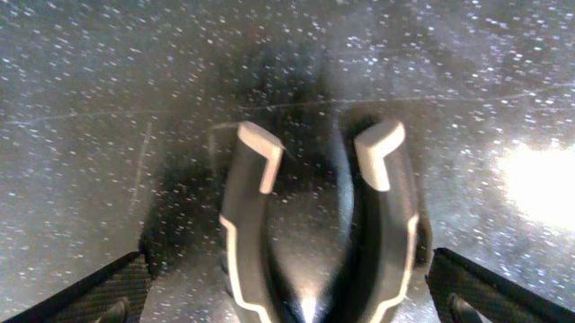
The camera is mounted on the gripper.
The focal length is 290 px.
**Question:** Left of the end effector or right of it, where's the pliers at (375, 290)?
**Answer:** right

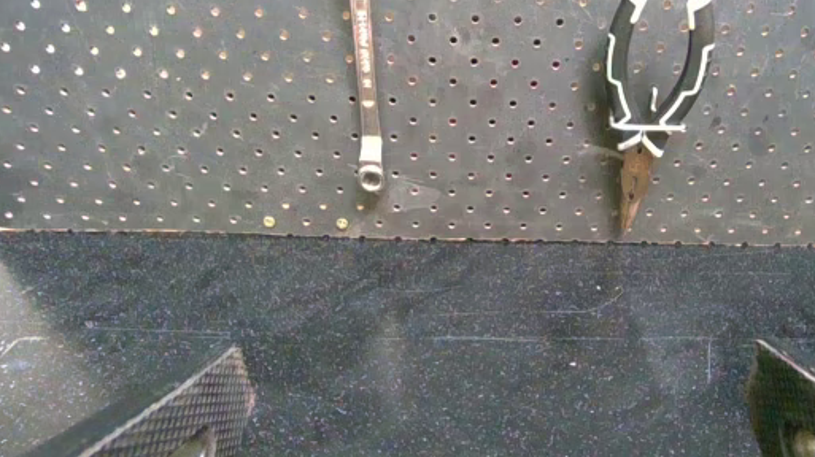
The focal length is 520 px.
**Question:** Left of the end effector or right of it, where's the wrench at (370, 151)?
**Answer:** left

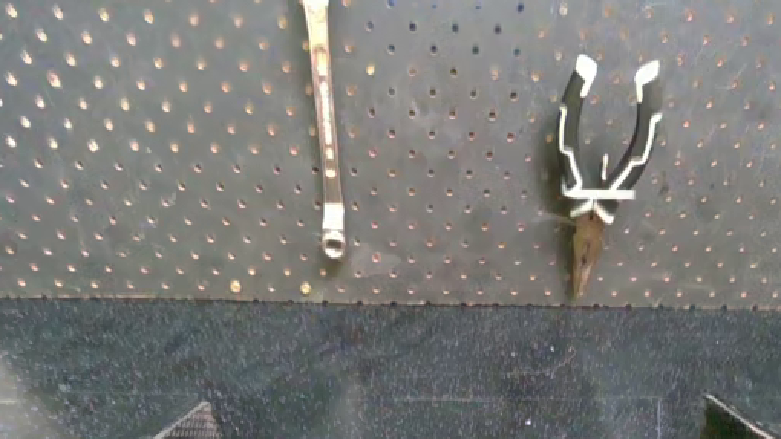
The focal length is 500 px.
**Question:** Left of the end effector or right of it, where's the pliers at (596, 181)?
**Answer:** right

